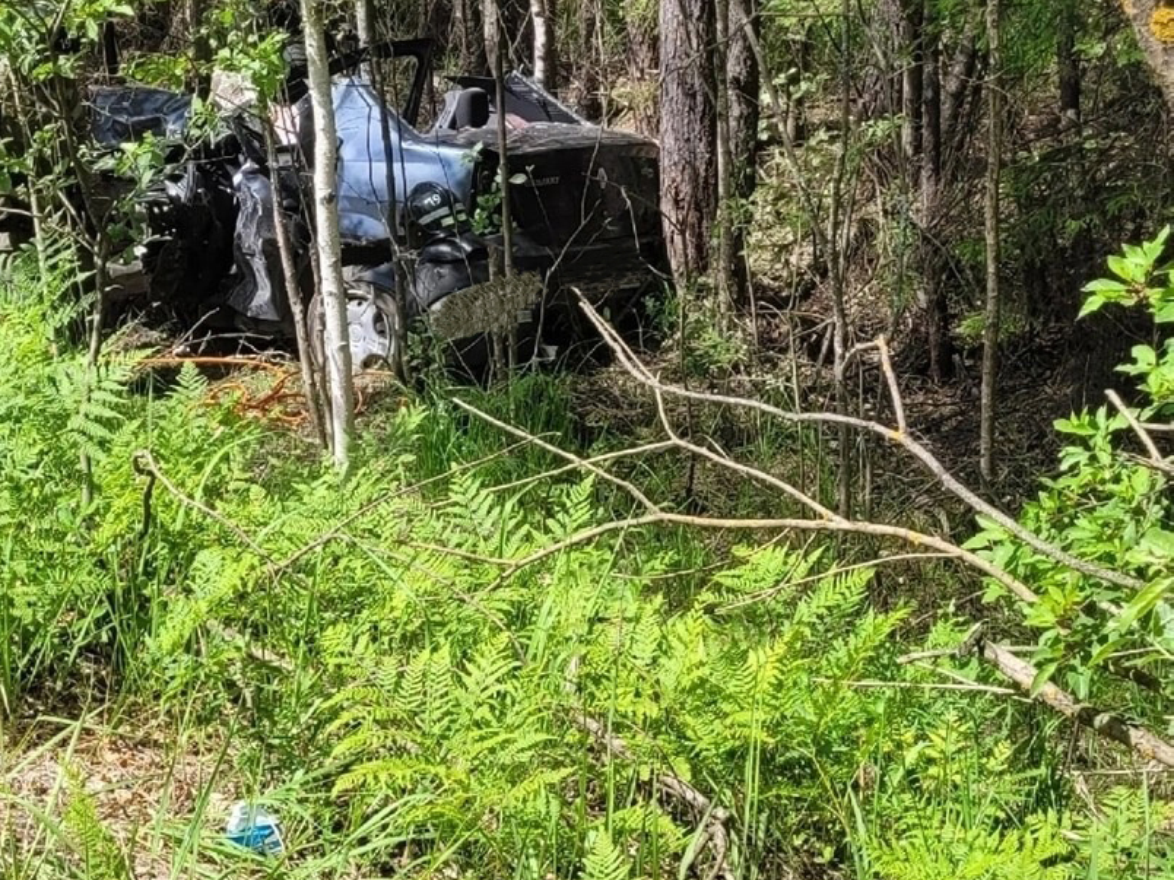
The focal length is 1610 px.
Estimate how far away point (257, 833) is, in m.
3.119
